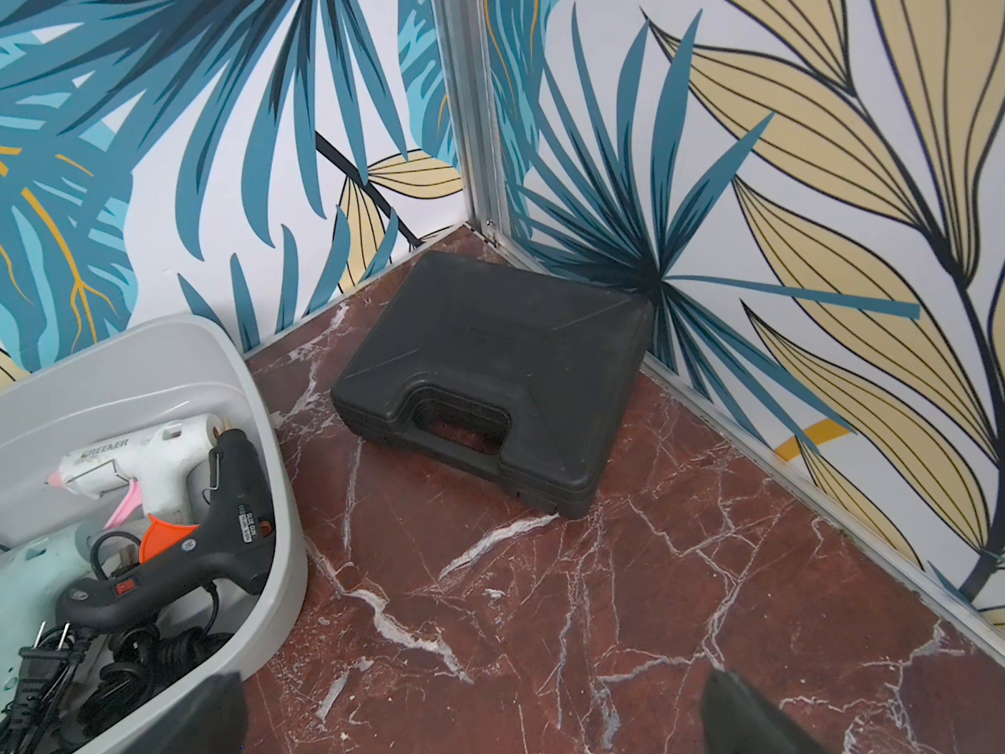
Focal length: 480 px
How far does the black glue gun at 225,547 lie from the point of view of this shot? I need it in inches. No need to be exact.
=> 15 in
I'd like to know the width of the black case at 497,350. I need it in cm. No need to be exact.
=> 23 cm
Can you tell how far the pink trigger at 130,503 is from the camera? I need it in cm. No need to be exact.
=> 43 cm
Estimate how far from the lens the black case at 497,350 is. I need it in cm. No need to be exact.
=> 40 cm
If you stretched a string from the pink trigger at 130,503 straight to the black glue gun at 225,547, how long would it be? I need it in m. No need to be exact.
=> 0.13 m
